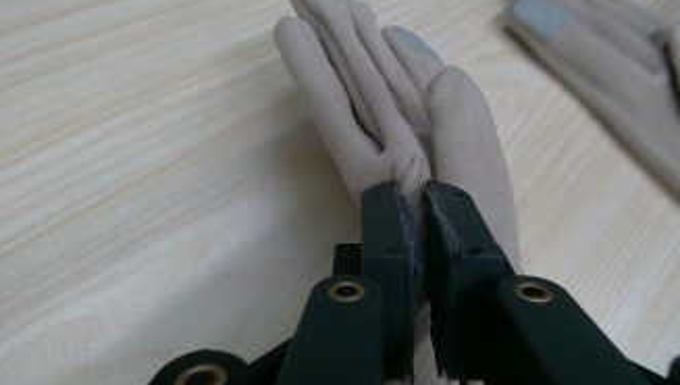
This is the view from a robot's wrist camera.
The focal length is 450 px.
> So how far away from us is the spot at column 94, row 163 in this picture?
Approx. 15.7 centimeters.
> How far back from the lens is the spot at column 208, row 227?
Approx. 15.3 centimeters.
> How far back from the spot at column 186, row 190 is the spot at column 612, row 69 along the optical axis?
Approx. 5.6 centimeters.
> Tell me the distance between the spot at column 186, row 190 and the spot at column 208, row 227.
Approx. 1.6 centimeters.
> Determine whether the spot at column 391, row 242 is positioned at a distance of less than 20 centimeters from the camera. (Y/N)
Y.
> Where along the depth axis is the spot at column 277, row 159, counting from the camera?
Approx. 16.9 centimeters.
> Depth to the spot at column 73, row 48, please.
Approx. 17.7 centimeters.
